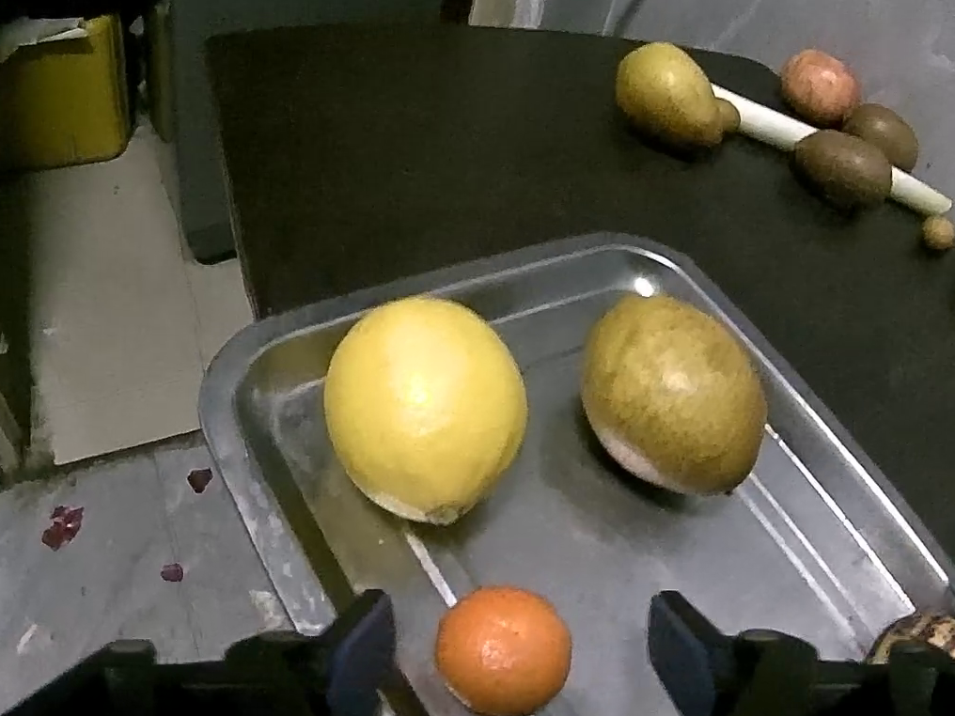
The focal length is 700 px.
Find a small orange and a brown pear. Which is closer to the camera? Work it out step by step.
Small orange: at (503, 652), depth ~ 15.9 cm
Brown pear: at (672, 394), depth ~ 19.9 cm
Depths: 15.9 < 19.9
Answer: small orange
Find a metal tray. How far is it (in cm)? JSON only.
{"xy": [825, 537], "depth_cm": 24.0}
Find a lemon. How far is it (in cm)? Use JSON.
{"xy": [426, 408], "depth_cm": 17.0}
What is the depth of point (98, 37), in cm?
107.5
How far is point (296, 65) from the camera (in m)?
0.349
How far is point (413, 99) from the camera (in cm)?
34.9
